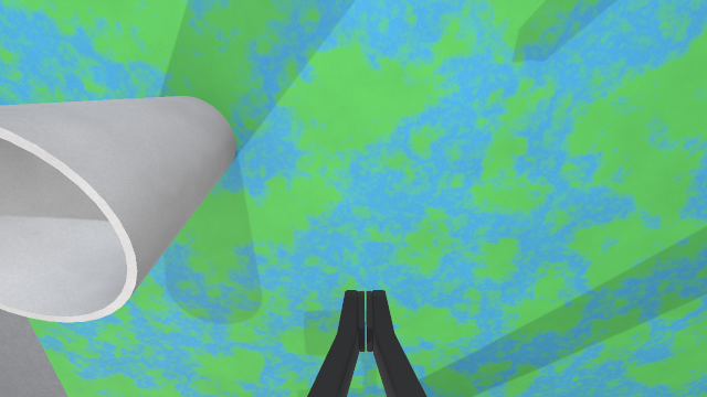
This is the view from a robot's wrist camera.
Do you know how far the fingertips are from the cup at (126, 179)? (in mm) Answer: Approximately 97mm
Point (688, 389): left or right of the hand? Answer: Right
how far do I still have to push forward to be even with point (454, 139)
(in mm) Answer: Approximately 86mm
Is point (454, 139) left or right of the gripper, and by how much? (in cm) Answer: Right 5.5cm
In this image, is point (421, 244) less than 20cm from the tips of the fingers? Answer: Yes
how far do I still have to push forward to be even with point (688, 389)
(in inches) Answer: Approximately 3.1in
